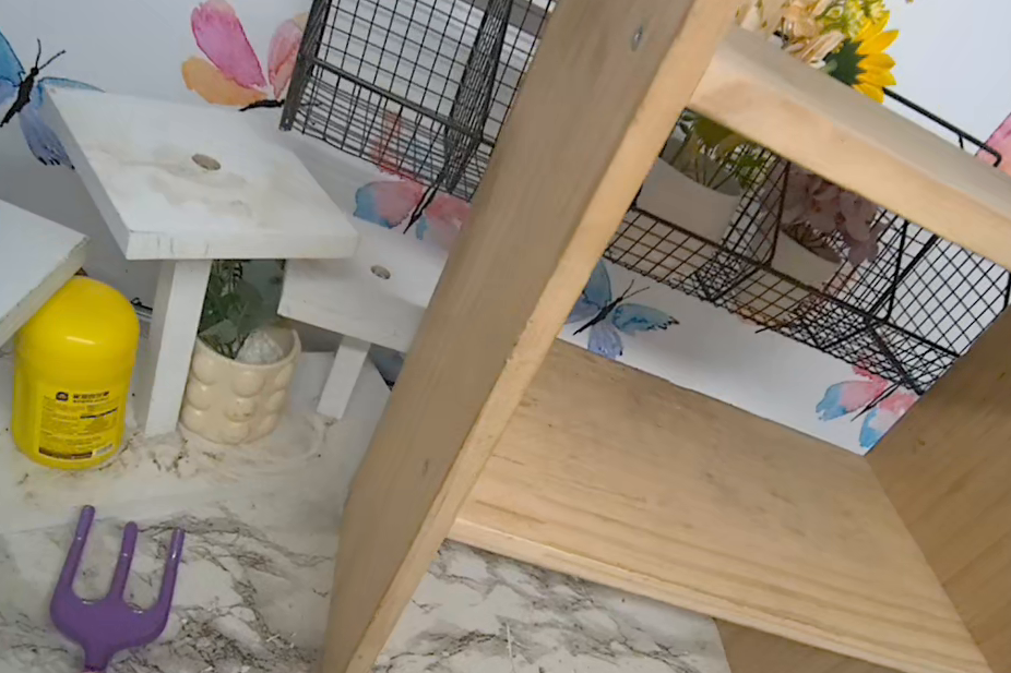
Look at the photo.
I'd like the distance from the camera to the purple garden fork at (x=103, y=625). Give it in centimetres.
approx. 46.9 cm
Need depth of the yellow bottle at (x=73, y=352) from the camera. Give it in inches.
approx. 18.3 in
